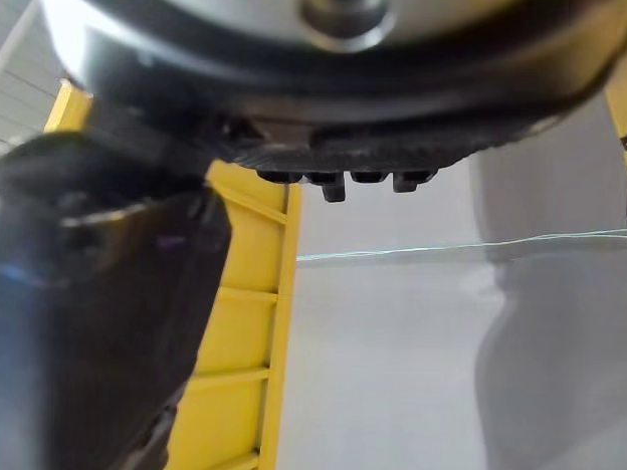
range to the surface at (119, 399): 6.0 cm
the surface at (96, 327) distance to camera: 5.4 cm
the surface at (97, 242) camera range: 5.2 cm
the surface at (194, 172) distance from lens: 6.2 cm
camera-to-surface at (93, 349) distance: 5.4 cm
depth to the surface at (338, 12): 5.9 cm
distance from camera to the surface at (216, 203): 7.0 cm
